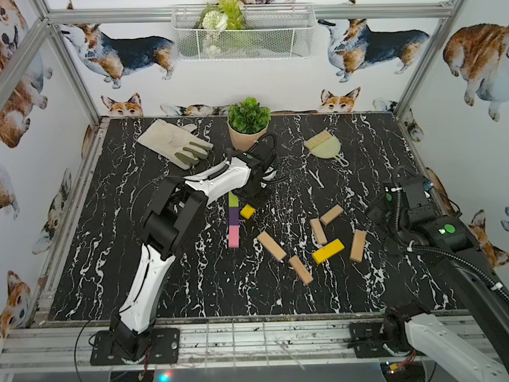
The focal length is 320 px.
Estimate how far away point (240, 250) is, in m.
0.905
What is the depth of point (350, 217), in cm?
97.1
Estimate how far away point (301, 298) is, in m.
0.823
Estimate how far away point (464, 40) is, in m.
0.942
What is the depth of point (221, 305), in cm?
81.3
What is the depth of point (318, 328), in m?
0.791
